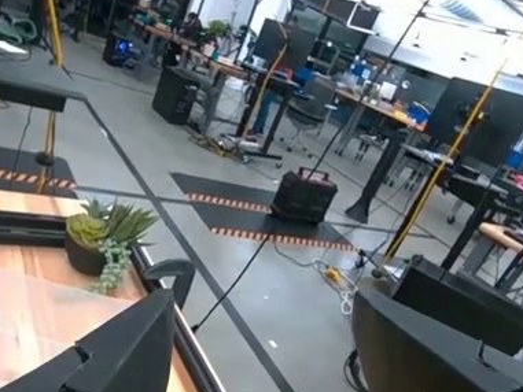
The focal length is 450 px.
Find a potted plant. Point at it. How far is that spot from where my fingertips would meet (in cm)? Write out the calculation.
Where the fingertips would meet: pixel (269, 306), depth: about 10.9 cm
Potted plant: pixel (107, 229), depth: about 69.2 cm
Ahead = object depth - fingertip depth = 69.2 - 10.9 = 58.3 cm
Right of the fingertips: about -19.4 cm
Down from the fingertips: about -1.9 cm
Total distance = sqrt(ahead^2 + right^2 + down^2) = sqrt(58.3^2 + (-19.4)^2 + (-1.9)^2) = 61.5 cm
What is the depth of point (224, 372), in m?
1.921
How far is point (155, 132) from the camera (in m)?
4.708
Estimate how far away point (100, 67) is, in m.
5.975
